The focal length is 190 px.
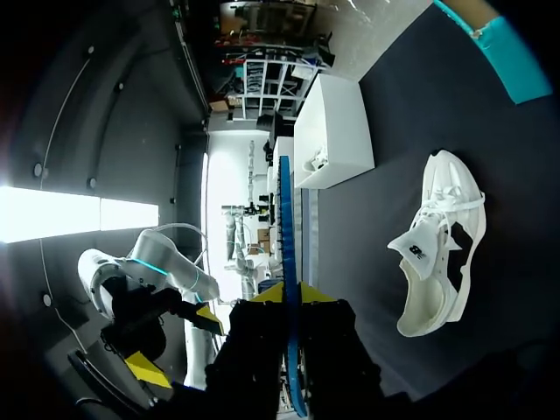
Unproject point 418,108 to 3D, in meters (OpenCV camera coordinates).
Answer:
(0.260, -0.222, 0.266)

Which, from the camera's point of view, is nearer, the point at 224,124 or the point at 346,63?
the point at 346,63

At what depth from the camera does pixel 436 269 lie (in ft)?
0.543

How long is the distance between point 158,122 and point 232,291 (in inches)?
181.61

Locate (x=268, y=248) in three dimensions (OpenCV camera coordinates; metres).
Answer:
(-0.631, 0.849, 4.559)

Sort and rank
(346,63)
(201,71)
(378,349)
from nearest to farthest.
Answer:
(378,349) < (346,63) < (201,71)

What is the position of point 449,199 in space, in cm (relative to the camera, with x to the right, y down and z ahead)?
(20.1, -2.1, 17.2)

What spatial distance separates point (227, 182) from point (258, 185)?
0.926m

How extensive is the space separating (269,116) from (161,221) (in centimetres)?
369.9

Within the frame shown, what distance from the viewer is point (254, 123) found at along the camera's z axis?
452.6 cm

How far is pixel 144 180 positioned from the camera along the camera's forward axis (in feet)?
8.861

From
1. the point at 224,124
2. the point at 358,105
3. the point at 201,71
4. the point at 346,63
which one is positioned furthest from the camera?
the point at 224,124

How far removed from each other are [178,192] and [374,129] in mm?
5047

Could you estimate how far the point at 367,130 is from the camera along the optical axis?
0.448 meters

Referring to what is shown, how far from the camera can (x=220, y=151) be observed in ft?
14.852

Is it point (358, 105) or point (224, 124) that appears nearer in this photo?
point (358, 105)

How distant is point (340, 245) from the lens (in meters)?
0.672

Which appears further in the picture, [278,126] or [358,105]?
[278,126]

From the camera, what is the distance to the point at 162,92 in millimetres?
2411

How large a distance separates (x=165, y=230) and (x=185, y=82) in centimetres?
348.3

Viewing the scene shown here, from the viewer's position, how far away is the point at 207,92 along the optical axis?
362.3 centimetres

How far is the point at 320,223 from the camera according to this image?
88.4 centimetres

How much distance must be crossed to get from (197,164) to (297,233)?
4165 millimetres
